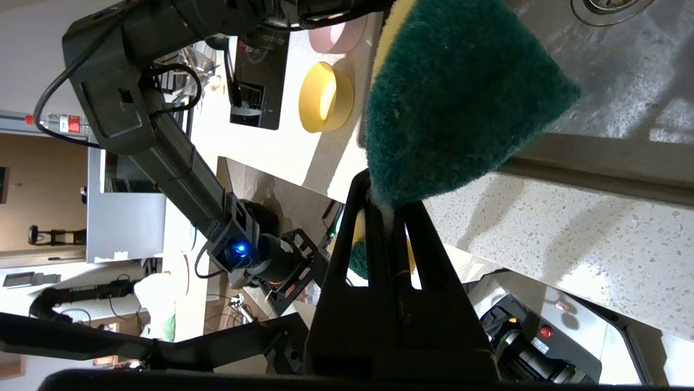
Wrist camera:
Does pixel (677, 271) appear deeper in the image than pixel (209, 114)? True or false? False
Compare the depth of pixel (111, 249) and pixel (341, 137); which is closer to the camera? Pixel (341, 137)
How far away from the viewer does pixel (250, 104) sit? 0.950 m
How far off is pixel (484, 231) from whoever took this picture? 0.403 m
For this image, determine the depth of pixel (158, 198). 1.660 m
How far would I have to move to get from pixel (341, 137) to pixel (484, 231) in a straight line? 0.320 m
